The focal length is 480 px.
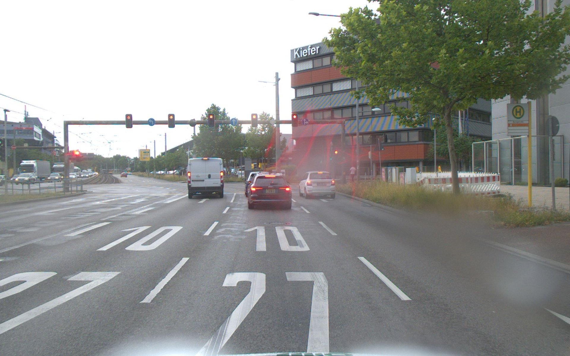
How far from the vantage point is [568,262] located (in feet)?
26.8

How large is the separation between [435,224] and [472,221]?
44.6 inches

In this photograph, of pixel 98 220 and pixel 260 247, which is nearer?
pixel 260 247

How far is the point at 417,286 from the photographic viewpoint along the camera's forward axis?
22.0 ft

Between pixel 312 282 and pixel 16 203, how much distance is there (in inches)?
781

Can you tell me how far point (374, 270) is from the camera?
7.53 metres

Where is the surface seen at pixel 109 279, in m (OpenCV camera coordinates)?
(-2.57, 1.42, 6.82)

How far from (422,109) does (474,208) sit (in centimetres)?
628

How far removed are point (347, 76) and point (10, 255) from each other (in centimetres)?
1287

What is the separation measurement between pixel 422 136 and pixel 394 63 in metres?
51.1

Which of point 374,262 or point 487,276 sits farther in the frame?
point 374,262

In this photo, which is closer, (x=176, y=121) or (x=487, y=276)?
(x=487, y=276)

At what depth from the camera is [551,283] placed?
6729 mm

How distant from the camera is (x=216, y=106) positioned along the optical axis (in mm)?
70383

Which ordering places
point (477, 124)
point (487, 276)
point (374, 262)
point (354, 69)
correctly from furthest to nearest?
point (477, 124), point (354, 69), point (374, 262), point (487, 276)

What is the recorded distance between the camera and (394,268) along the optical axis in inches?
302

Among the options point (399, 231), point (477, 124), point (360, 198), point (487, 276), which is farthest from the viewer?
point (477, 124)

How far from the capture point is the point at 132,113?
124 feet

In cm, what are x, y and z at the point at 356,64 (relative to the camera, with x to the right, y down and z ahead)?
(247, -388, 1763)

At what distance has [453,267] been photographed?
789 centimetres

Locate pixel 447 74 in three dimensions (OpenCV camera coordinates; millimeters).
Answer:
(4783, -2910, 14495)

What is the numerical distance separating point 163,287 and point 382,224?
8.52 m

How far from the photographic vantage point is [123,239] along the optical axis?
10720mm
